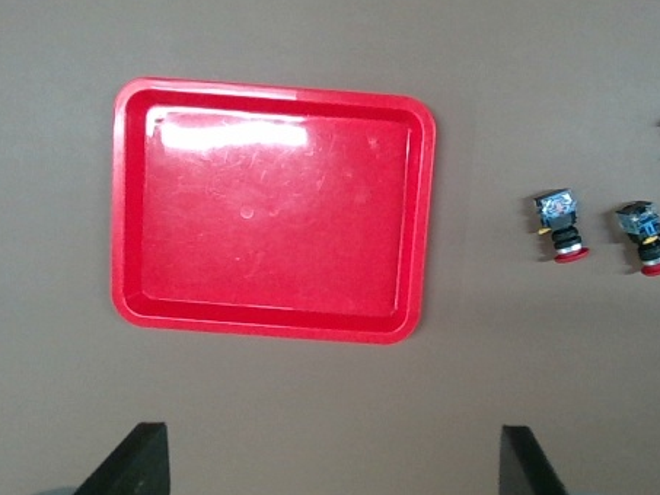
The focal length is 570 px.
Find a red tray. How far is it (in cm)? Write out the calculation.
Location: (273, 204)
Edges: (114, 199), (427, 222)
Apparent size = √((427 − 114)² + (222 − 199)²) = 314 px
Actual size ≈ 33.1 cm
Distance from the camera = focal length × actual size ÷ apparent size = 570 × 33.1 ÷ 314 = 60.1 cm
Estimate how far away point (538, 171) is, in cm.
62.4
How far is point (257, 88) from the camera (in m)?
0.582
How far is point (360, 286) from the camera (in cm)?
63.7
